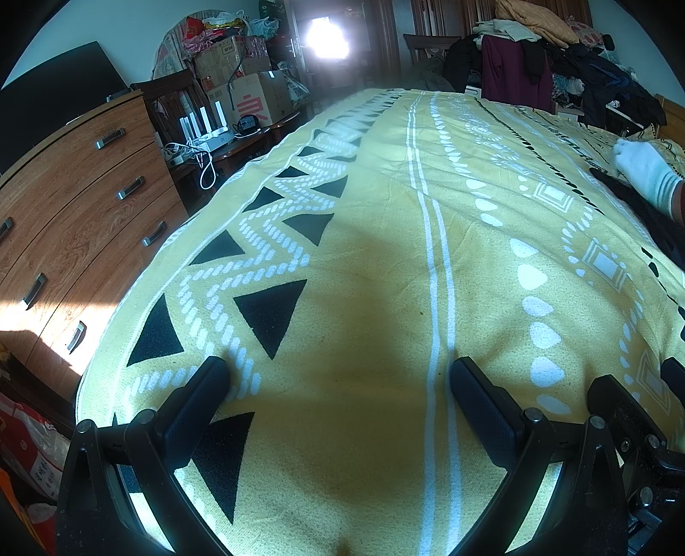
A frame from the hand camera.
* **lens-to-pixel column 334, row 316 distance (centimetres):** 11
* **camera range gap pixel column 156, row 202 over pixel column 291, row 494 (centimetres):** 63
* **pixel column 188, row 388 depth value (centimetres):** 7
